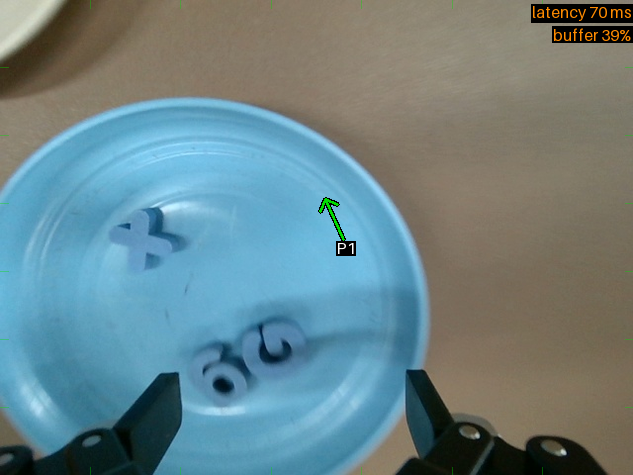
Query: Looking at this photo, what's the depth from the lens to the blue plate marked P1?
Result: I'd say 175 millimeters.
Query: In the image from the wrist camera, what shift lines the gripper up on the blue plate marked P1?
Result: Move 14 millimeters to the right and 76 millimeters up.
